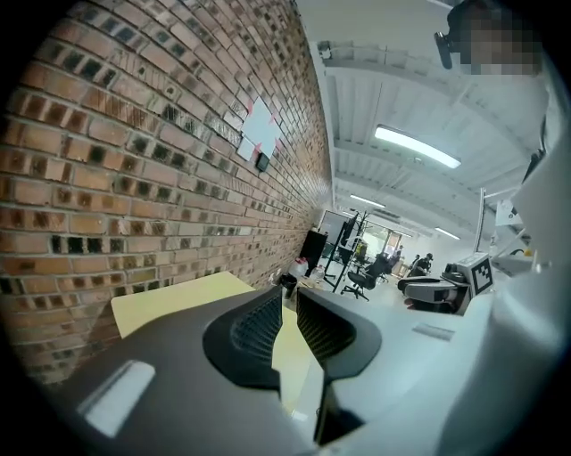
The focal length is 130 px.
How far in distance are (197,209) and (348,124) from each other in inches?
98.04

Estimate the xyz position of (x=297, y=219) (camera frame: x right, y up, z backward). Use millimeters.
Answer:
(134, 38, -1773)

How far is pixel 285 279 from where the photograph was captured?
6.350ft

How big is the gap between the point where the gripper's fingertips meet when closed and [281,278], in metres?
2.009

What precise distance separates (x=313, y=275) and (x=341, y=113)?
9.252 feet

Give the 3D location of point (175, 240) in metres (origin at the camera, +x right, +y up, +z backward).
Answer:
(-0.430, -0.072, -0.428)

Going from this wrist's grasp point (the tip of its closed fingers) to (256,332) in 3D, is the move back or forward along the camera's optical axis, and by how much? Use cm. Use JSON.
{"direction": "back", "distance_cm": 3.3}

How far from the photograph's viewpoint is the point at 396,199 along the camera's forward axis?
3393 millimetres

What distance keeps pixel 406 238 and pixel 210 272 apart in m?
5.305

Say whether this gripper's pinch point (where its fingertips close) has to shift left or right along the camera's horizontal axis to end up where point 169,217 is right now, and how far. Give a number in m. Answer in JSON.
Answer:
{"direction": "left", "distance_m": 0.422}

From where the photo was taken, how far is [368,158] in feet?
8.238

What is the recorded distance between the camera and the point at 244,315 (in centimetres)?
7.0

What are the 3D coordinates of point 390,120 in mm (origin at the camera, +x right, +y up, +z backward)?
(1435, 1425, -1328)

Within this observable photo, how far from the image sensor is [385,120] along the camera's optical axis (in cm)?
137.3

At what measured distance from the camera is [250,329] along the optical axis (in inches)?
2.82

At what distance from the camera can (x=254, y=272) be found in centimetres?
115.3

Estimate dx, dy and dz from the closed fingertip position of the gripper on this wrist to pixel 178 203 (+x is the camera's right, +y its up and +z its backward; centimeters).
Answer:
(-39.6, 12.1, -29.4)

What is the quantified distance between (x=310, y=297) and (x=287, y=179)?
43.78 inches

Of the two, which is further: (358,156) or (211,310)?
(358,156)

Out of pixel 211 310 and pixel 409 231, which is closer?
pixel 211 310

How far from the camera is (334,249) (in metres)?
2.945

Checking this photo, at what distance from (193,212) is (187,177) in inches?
5.47

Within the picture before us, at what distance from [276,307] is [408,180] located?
12.687 ft

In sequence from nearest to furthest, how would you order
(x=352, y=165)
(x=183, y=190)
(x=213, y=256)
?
1. (x=183, y=190)
2. (x=213, y=256)
3. (x=352, y=165)

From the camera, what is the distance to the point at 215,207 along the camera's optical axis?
1.853ft

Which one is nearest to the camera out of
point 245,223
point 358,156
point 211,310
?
point 211,310

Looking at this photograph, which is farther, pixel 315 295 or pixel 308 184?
pixel 308 184
